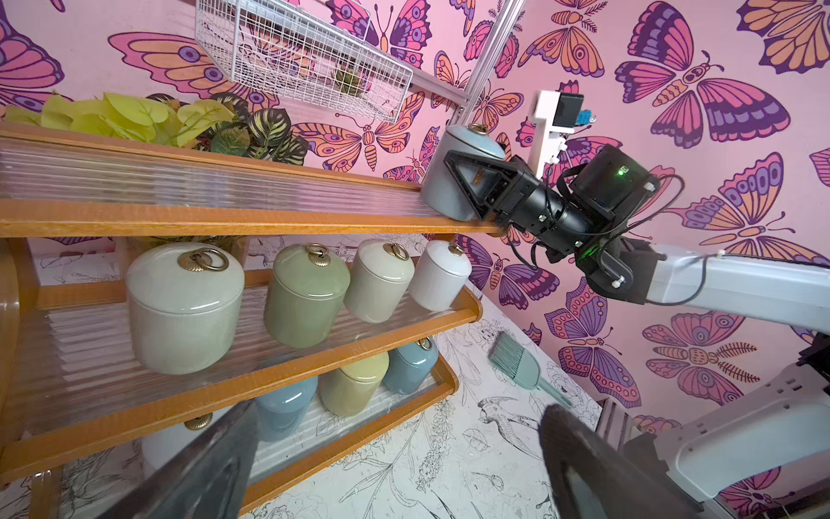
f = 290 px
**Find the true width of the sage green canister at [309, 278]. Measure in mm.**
Approximately 67 millimeters.

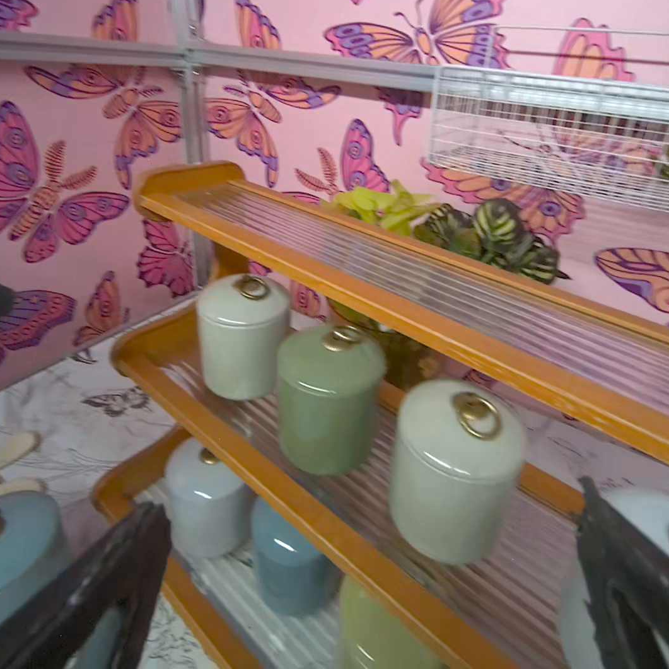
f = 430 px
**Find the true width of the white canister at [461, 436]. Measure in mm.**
Approximately 71 millimeters.

